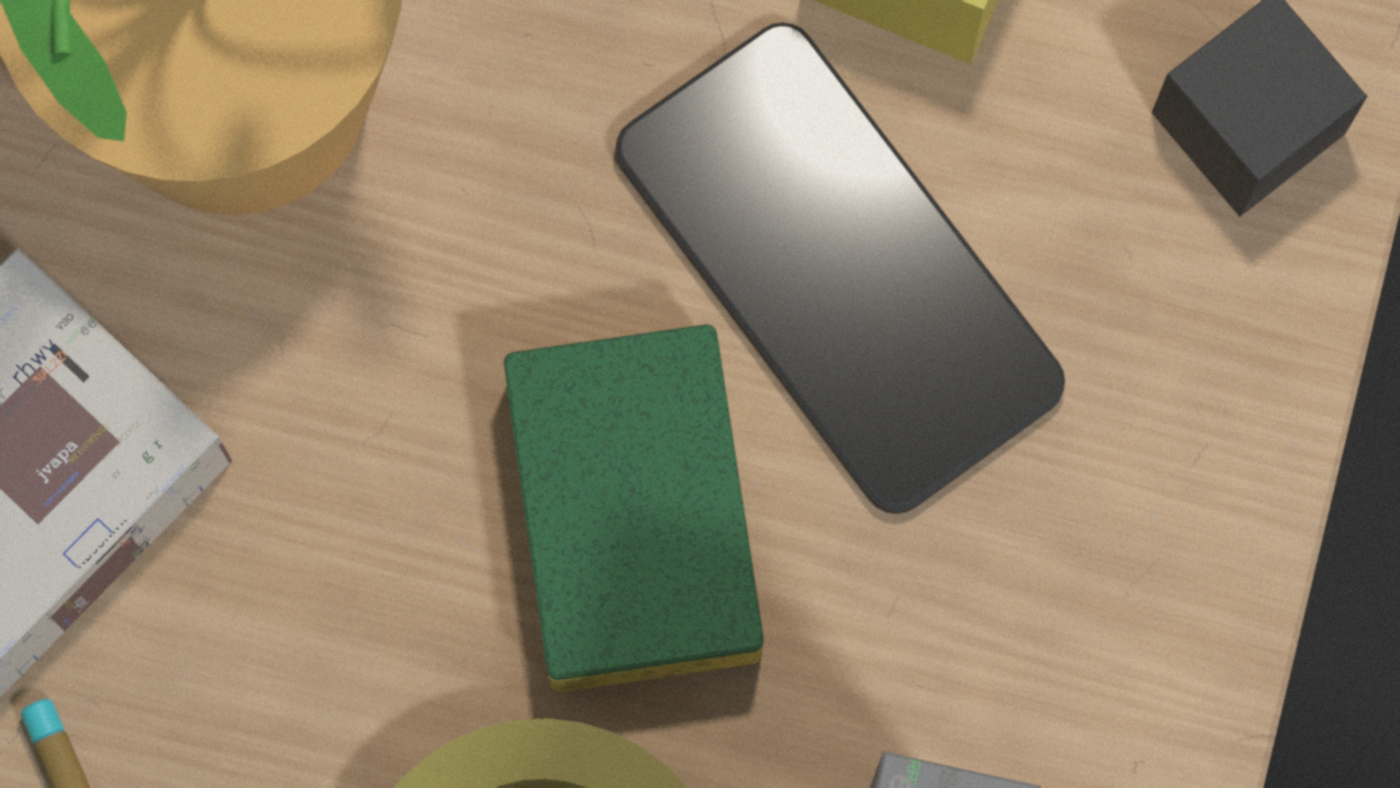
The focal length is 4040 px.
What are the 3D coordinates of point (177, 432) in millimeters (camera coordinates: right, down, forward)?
(-153, 11, 1179)

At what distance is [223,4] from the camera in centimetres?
113.6

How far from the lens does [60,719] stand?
119.4 cm

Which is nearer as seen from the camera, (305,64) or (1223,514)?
(305,64)

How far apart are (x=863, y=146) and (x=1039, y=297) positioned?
0.07 m

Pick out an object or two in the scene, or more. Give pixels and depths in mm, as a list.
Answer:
- cube [1257, 103]: 1196 mm

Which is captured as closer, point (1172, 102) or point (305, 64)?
point (305, 64)

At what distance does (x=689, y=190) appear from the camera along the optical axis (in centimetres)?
122.5

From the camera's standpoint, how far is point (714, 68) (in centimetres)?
123.4

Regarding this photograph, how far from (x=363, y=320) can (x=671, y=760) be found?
0.16 metres

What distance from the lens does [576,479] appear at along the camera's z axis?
1.18 meters

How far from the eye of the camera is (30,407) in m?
1.18

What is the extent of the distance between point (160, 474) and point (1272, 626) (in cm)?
33.3

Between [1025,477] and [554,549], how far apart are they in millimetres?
147

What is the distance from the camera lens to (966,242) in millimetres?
1224

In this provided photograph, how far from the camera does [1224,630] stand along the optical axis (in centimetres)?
120.6

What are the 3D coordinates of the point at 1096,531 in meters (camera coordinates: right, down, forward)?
(0.119, 0.041, 1.212)
